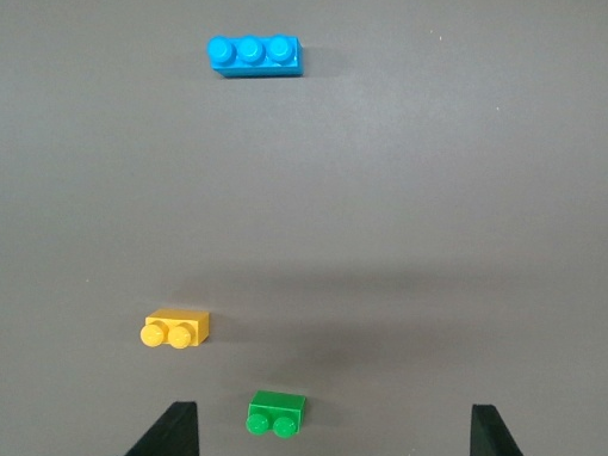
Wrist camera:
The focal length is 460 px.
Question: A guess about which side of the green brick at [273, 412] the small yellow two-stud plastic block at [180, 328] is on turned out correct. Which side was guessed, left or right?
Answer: left

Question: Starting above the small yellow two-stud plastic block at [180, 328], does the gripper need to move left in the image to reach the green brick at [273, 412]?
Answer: no

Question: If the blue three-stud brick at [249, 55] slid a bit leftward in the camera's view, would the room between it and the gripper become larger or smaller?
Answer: larger

